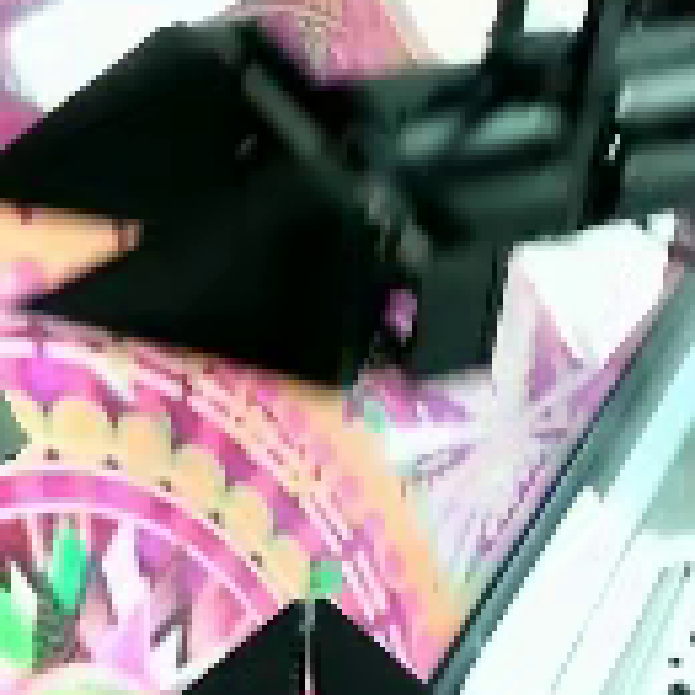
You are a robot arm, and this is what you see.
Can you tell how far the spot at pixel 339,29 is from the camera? The camera depth at the spot at pixel 339,29 is 0.806 m.
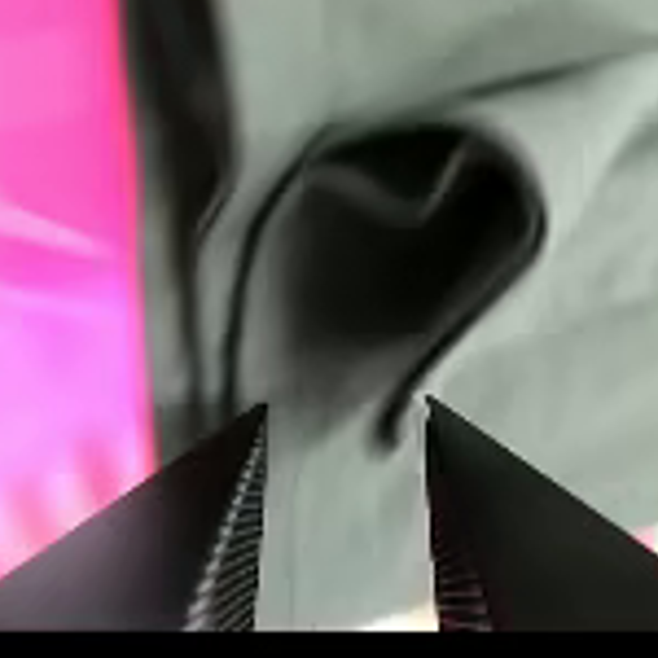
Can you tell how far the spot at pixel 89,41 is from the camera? The camera depth at the spot at pixel 89,41 is 0.182 m.
